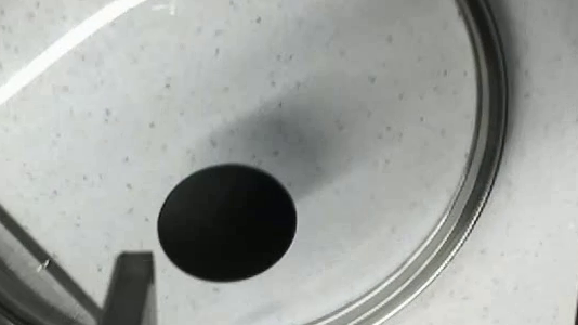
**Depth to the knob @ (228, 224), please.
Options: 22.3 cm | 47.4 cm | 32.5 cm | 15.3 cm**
32.5 cm

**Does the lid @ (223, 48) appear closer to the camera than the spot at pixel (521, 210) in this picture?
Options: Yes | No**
Yes

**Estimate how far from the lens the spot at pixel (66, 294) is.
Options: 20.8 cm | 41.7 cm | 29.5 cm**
41.7 cm

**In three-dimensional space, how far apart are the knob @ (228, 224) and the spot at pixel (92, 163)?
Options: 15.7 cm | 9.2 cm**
9.2 cm

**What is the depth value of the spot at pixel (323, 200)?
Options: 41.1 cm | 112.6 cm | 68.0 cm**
41.1 cm

